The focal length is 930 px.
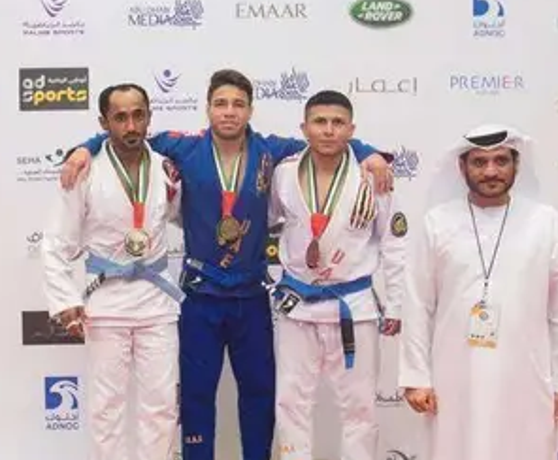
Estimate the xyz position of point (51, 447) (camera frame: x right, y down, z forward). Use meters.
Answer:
(-0.99, 0.95, 4.05)

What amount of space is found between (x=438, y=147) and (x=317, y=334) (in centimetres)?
118

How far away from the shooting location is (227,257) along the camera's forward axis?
3.33 metres

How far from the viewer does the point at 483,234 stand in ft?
10.1

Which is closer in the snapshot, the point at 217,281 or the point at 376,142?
the point at 217,281

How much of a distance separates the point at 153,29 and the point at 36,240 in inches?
40.9

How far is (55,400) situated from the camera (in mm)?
4038

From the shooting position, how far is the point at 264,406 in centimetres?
346

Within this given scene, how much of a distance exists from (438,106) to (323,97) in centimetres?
97

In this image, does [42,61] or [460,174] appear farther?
[42,61]

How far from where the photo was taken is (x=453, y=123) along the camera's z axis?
4117mm

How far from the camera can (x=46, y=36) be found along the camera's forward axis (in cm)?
387

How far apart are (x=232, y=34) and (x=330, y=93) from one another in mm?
848

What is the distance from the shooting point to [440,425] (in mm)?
3161

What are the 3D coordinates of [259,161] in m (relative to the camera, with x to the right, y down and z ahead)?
(-0.07, -0.25, 3.35)

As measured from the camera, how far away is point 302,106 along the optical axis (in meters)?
4.01

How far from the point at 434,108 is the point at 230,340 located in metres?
1.43

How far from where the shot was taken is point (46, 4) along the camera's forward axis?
12.7ft

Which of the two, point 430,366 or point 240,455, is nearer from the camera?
point 430,366

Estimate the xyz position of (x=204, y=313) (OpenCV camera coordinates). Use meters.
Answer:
(-0.27, 0.30, 3.37)

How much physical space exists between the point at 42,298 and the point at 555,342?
6.90 ft
